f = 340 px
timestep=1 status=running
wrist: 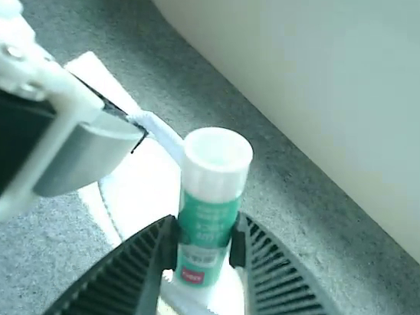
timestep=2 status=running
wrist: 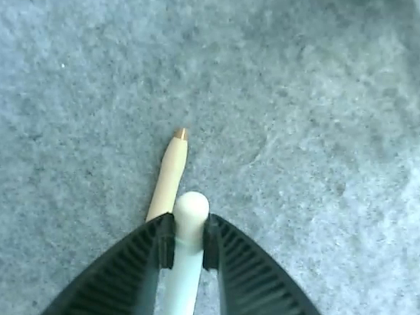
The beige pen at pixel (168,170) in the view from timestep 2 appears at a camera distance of 15.9 cm.
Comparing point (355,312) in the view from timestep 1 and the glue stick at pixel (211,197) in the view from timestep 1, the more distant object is point (355,312) in the view from timestep 1.
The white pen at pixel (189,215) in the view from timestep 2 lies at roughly 12.7 cm from the camera.
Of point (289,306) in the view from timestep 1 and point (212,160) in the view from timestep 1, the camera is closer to point (289,306) in the view from timestep 1.
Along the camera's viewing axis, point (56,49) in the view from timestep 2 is 15.6 cm out.
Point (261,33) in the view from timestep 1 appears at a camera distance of 49.6 cm.
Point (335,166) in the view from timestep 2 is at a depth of 17.8 cm.
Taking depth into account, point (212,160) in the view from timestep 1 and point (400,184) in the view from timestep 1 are 38.6 cm apart.
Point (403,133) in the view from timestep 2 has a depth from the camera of 18.1 cm.
